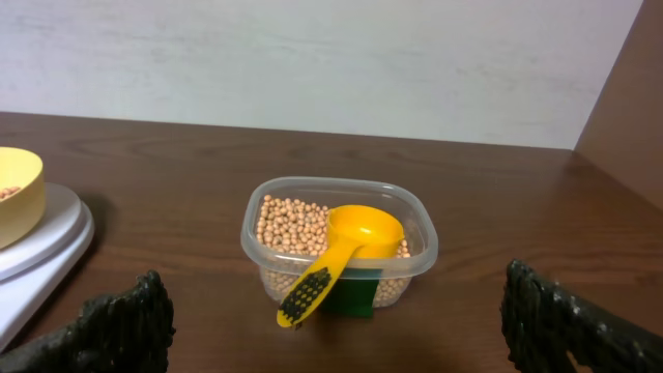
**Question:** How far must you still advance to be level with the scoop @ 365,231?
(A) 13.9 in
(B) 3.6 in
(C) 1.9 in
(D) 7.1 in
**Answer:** D

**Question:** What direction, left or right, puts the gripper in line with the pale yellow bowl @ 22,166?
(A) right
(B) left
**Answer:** B

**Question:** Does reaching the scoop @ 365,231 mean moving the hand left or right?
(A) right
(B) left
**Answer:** A

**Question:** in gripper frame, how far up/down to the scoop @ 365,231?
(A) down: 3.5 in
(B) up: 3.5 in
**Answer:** A

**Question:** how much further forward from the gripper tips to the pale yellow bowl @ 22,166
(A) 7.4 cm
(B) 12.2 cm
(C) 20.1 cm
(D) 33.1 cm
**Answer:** C

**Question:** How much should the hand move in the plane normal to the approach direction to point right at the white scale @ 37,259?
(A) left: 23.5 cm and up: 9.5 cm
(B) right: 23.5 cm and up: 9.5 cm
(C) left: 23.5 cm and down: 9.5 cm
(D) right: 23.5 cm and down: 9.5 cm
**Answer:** C

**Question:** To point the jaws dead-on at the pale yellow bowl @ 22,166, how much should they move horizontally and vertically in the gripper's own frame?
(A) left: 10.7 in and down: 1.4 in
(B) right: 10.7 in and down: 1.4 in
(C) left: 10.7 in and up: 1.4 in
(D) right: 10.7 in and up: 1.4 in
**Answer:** A

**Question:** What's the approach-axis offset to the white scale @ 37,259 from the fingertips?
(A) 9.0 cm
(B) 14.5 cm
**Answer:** B

